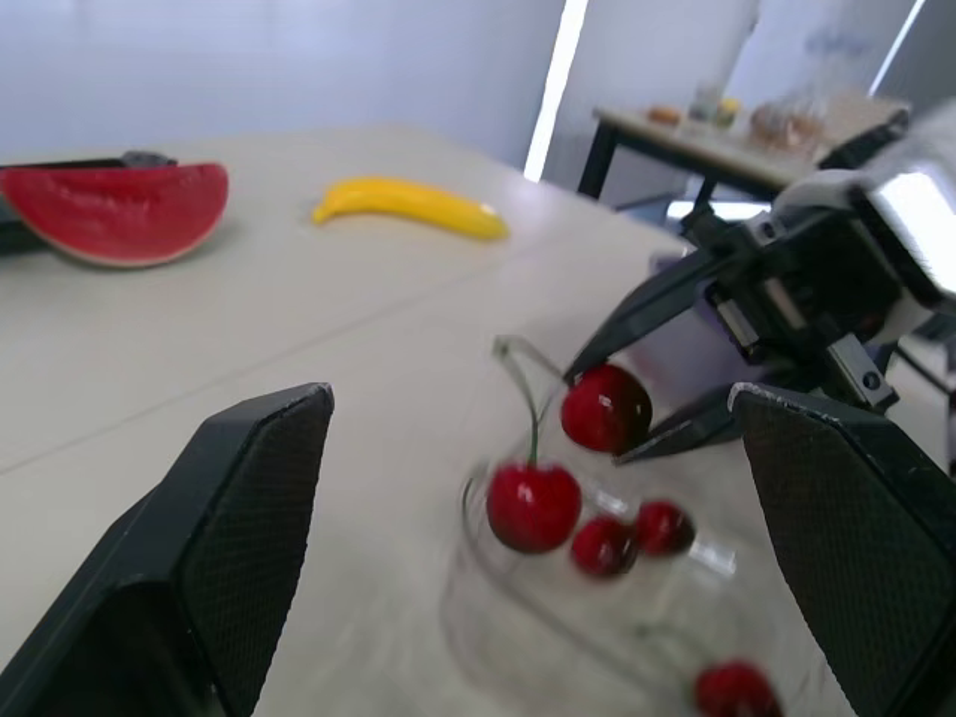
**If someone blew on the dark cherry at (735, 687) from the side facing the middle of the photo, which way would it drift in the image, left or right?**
Right

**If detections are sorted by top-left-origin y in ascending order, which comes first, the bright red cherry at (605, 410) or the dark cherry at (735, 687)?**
The bright red cherry

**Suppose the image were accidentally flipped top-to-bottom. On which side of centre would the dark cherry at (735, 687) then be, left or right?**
Right

